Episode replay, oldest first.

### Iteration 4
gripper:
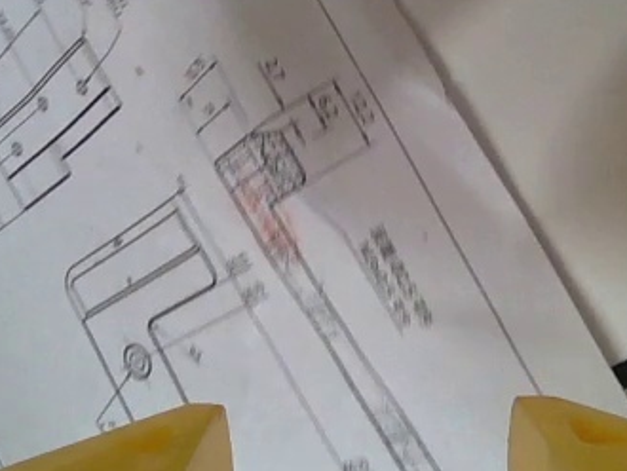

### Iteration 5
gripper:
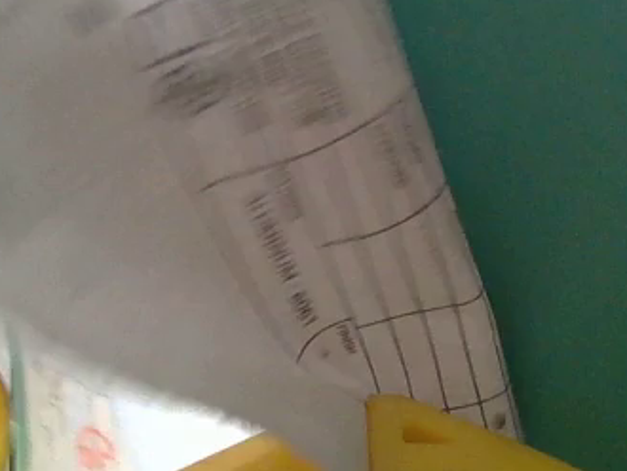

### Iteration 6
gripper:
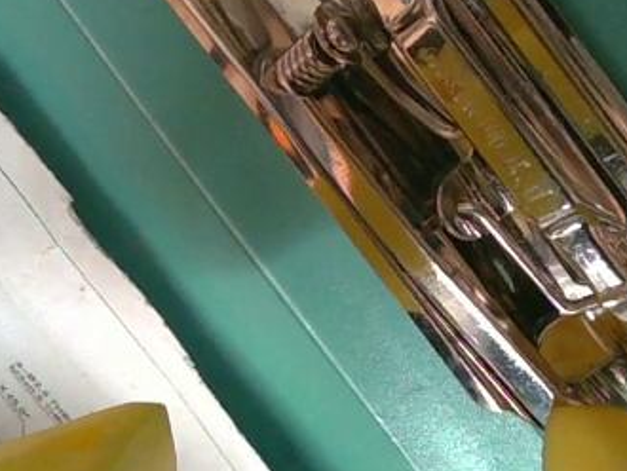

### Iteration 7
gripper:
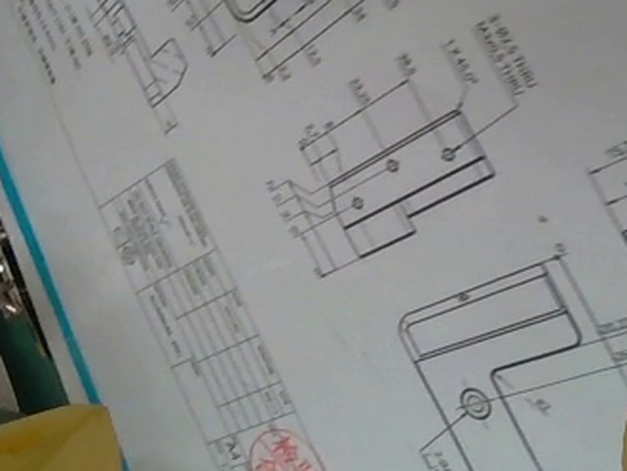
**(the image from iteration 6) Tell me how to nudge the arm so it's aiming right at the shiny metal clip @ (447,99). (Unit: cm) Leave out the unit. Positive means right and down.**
[1, -4]

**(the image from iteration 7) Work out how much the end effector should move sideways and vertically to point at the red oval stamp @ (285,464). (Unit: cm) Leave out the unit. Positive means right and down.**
[-2, 11]

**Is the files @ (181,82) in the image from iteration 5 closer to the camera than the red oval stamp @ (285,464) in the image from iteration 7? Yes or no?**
Yes

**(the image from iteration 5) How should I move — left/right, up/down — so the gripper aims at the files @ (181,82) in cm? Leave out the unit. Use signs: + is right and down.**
[-3, -2]

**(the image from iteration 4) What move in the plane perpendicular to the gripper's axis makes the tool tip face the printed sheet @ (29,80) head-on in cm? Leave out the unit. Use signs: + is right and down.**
[-8, -1]

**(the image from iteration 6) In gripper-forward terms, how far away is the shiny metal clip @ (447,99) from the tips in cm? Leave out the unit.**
1

